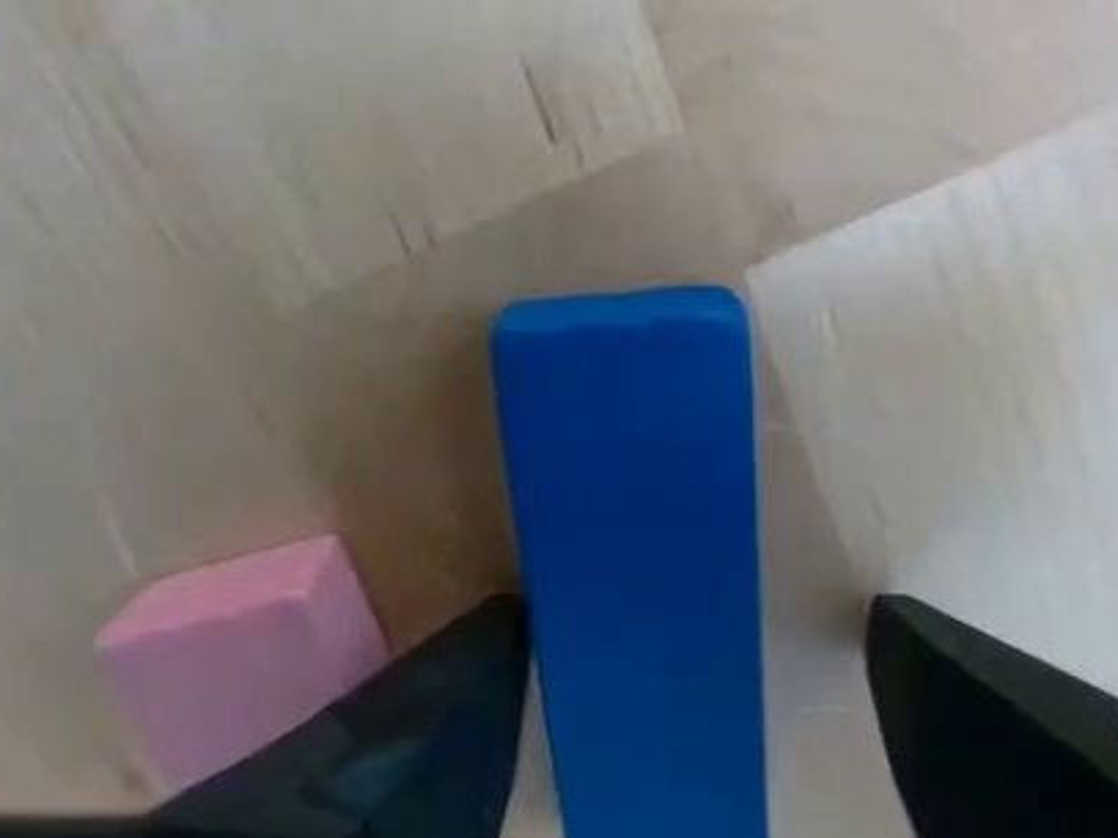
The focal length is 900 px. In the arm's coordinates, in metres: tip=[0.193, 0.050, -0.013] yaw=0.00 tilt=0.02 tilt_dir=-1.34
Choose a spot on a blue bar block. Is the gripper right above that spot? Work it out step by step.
Blue bar block: at (627, 575)
Spot straight below the gripper: (703, 642)
Gap right in the picture ≈ -0.009 m
Gap up in the picture ≈ 0.018 m
Picture right, in the arm's axes = (cos(yaw), sin(yaw)) = (cos(0.00), sin(0.00)) = (1.000, 0.000)
Picture up, in the arm's axes = (-sin(yaw), cos(yaw)) = (0.000, 1.000)
Move = gap right × picture right + gap up × picture up = -0.009 × (1.000, 0.000) + 0.018 × (0.000, 1.000) = (-0.009, 0.018) m
Target = tip + move = (0.193, 0.050) + (-0.009, 0.018) = (0.184, 0.068) m
Distance to move = √((-0.009)² + 0.018²) = 0.02012 m
Lined up (within 0.02 m)? 0.02012 ≥ 0.02, so no
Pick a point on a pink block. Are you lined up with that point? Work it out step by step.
Pink block: at (237, 660)
Spot straight below the gripper: (703, 642)
Gap right in the picture ≈ -0.049 m
Gap up in the picture ≈ 0.007 m, ignoring height (the point only appears below the landing spot because of the viewpoint)
Picture right, in the arm's axes = (cos(yaw), sin(yaw)) = (cos(0.00), sin(0.00)) = (1.000, 0.000)
Picture up, in the arm's axes = (-sin(yaw), cos(yaw)) = (0.000, 1.000)
Move = gap right × picture right + gap up × picture up = -0.049 × (1.000, 0.000) + 0.007 × (0.000, 1.000) = (-0.049, 0.007) m
Target = tip + move = (0.193, 0.050) + (-0.049, 0.007) = (0.144, 0.057) m
Distance to move = √((-0.049)² + 0.007²) = 0.049 m
Lined up (within 0.02 m)? 0.049 ≥ 0.02, so no
